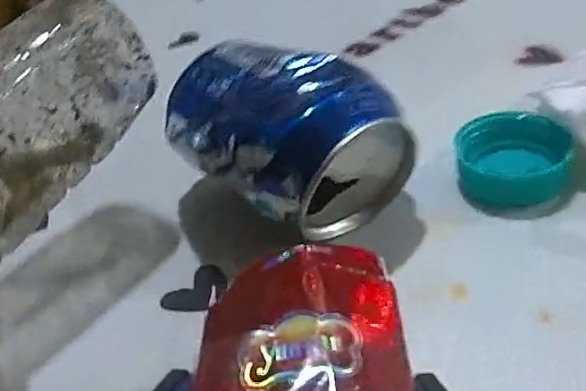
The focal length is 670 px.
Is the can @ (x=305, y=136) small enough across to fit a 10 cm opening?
Yes.
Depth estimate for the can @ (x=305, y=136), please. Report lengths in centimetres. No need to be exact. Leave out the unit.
22
